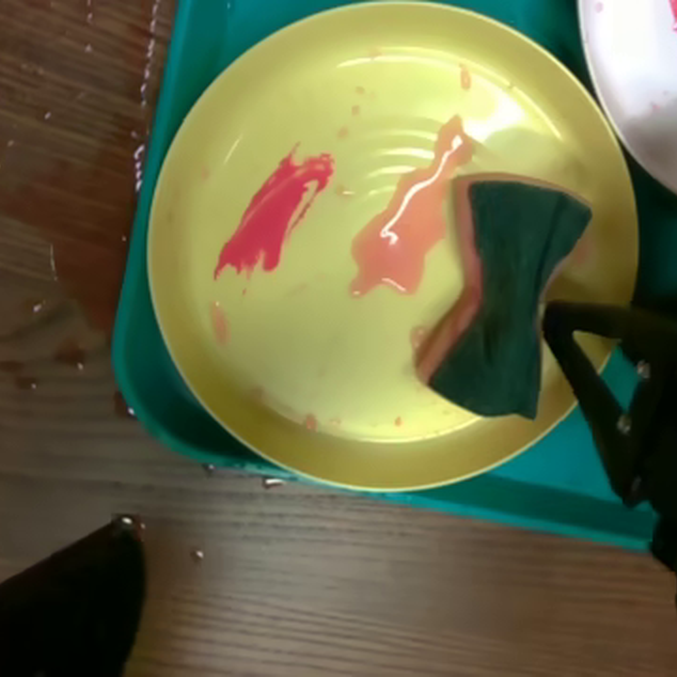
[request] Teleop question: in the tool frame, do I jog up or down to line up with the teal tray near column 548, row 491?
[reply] Down
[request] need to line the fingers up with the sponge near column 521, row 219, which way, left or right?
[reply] Right
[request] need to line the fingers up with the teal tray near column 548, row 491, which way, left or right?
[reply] Right
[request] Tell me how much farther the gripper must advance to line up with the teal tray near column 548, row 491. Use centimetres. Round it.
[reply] 16cm
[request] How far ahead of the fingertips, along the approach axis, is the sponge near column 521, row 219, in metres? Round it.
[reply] 0.15m
